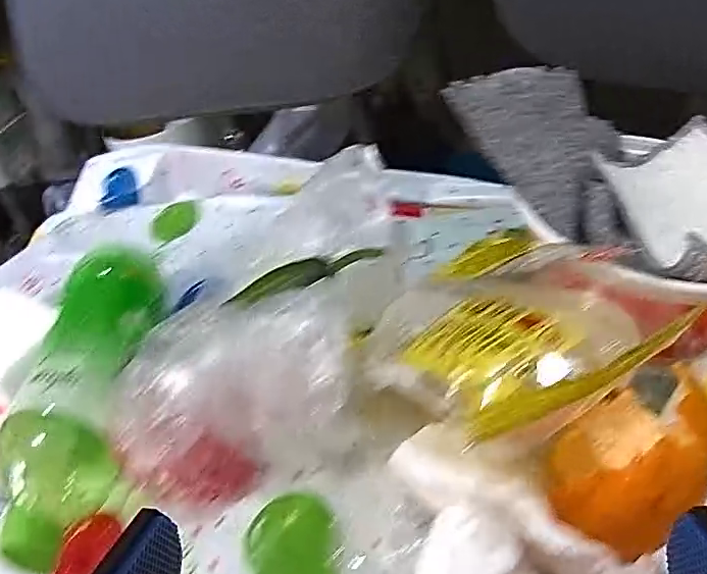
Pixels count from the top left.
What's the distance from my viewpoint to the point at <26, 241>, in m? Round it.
Roughly 1.36 m from the viewpoint.
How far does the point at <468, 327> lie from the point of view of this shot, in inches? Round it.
The point at <468, 327> sits about 7 in away.
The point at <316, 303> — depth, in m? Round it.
The point at <316, 303> sits about 0.26 m away.
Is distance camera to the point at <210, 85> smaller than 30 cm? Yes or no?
No.
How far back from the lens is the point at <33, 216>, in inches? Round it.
About 53 in.
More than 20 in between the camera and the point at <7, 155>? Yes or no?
Yes.
